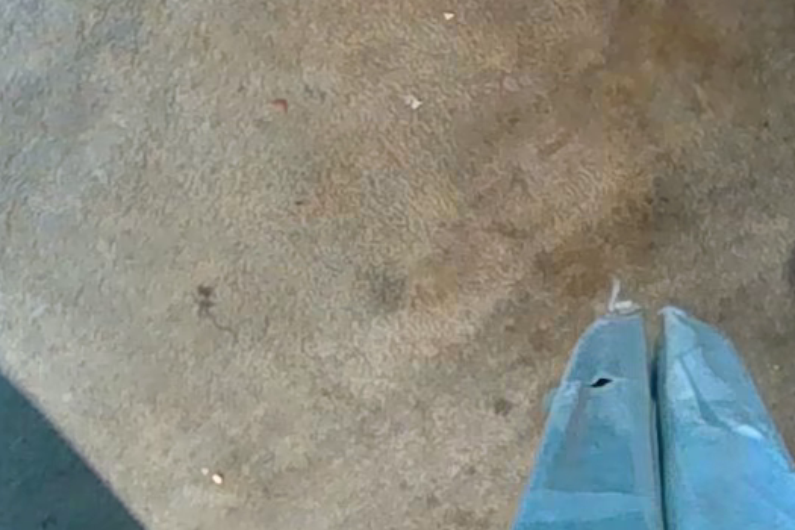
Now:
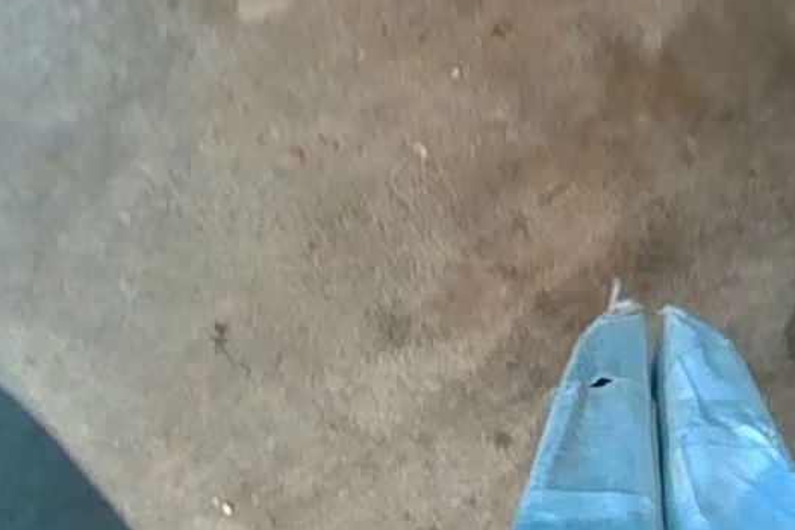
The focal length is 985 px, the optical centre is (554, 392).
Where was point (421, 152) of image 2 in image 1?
[413, 103]
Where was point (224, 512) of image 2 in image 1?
[214, 482]
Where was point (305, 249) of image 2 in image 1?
[291, 207]
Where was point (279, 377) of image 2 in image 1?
[267, 342]
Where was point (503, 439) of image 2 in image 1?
[503, 406]
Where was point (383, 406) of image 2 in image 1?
[377, 372]
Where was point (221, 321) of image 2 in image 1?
[205, 284]
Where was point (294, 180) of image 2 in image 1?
[278, 134]
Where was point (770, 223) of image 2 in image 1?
[784, 178]
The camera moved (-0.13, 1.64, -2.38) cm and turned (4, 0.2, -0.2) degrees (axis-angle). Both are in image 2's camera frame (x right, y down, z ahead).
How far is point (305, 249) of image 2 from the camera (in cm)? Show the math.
In image 1: (291, 207)
Lens distortion: small
With the camera's turn undone = (291, 207) rotated by (-4, -0.2, 0.2) degrees = (291, 276)
Parallax in y = 276 − 249 = 27 px
Pixels from centre = 276 − 392 = -116 px
Depth = (focal length × move down − pixels from centre × move ahead) ÷ parallax = (985 × 1.64 − (-116) × (-2.38)) ÷ 27 = (1615.4 − 276.08) ÷ 27 = 1339.32 ÷ 27 = 49.6 cm
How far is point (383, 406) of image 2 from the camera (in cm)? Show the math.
In image 1: (377, 372)
Lens distortion: small
With the camera's turn undone = (377, 372) rotated by (-4, -0.2, 0.2) degrees = (373, 440)
Parallax in y = 440 − 406 = 34 px
Pixels from centre = 440 − 392 = 48 px
Depth = (focal length × move down − pixels from centre × move ahead) ÷ parallax = (985 × 1.64 − 48 × (-2.38)) ÷ 34 = (1615.4 − (-114.24)) ÷ 34 = 1729.64 ÷ 34 = 50.9 cm
